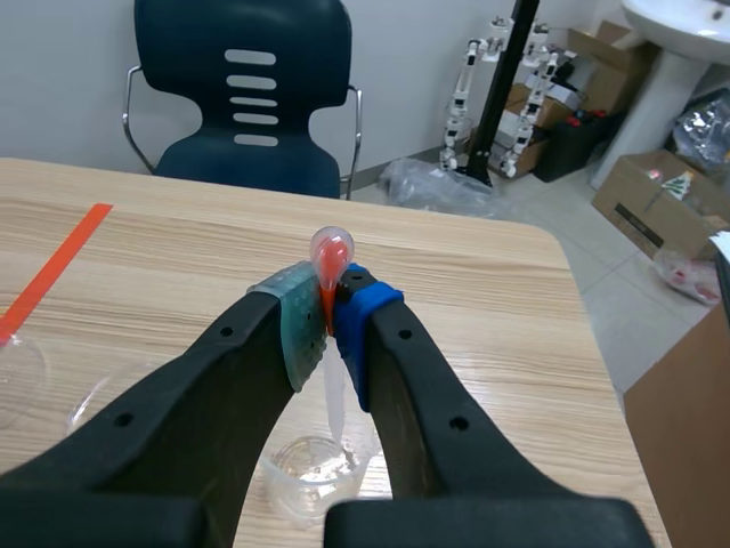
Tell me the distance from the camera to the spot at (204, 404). roughly 74 mm
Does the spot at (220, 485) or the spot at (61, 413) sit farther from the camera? the spot at (61, 413)
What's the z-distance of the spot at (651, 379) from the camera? roughly 891 mm
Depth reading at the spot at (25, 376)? roughly 345 mm
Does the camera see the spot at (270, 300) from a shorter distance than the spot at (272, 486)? yes
